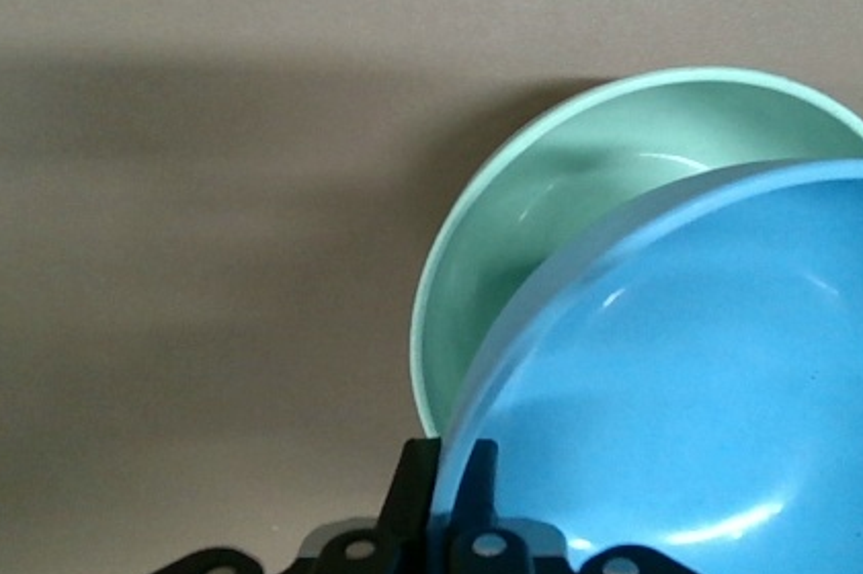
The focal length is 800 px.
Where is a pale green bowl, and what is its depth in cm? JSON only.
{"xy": [536, 238], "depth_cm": 21.6}
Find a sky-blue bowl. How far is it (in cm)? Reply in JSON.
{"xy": [823, 421], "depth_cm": 16.2}
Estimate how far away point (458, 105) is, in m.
0.228
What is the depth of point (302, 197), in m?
0.229
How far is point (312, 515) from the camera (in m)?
0.258
